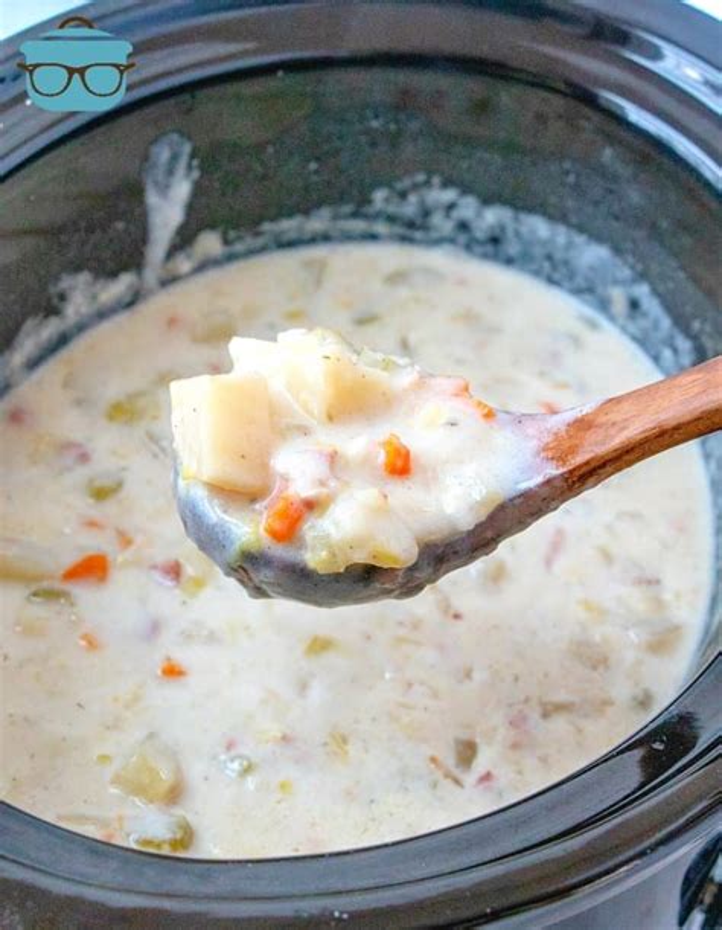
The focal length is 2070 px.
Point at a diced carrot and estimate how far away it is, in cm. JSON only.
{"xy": [463, 394], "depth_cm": 38.2}
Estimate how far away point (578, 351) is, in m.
0.50
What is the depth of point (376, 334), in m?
0.50
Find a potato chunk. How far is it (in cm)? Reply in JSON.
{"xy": [316, 372], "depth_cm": 37.5}
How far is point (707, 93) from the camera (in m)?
0.45
